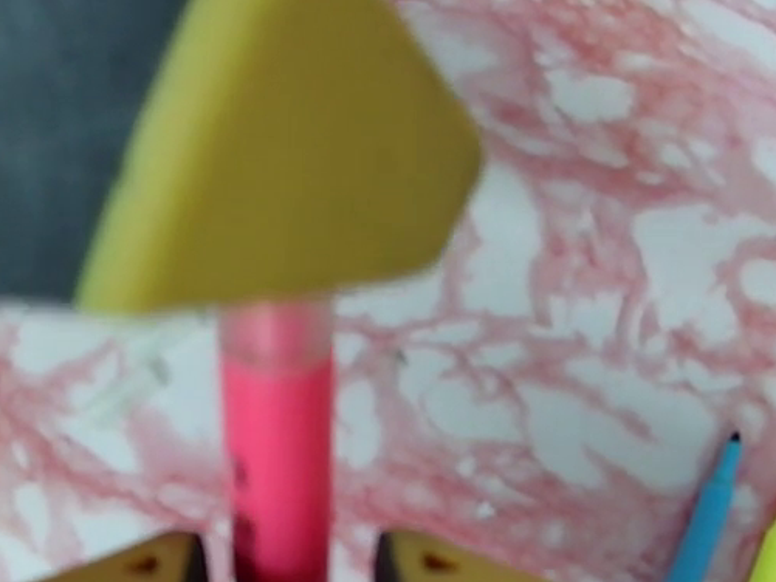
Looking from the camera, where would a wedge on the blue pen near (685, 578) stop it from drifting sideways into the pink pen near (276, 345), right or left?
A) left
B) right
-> A)
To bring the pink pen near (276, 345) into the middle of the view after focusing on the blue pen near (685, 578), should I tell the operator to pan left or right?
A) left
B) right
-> A)
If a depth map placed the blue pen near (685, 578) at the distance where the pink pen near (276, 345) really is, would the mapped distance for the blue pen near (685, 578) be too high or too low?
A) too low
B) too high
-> A)
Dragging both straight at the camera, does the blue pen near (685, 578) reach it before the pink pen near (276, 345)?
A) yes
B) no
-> B)
